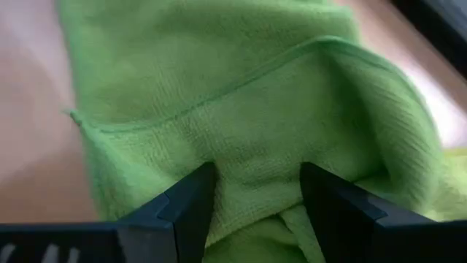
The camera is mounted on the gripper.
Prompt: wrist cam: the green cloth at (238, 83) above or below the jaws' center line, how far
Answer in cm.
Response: Just 3.7 cm up.

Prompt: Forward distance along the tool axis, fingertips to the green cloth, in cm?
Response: Estimated 2.3 cm.

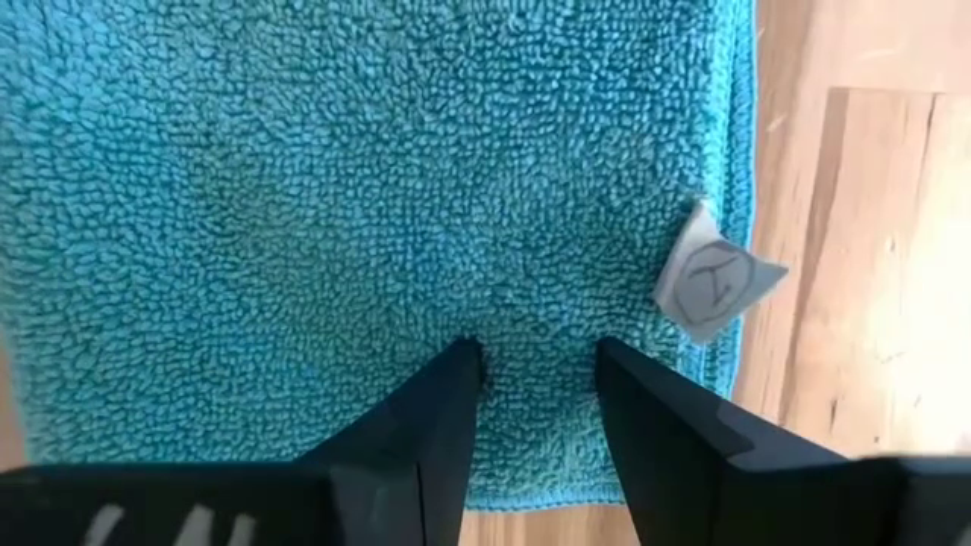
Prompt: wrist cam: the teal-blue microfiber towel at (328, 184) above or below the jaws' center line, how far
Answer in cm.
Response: Just 3.8 cm up.

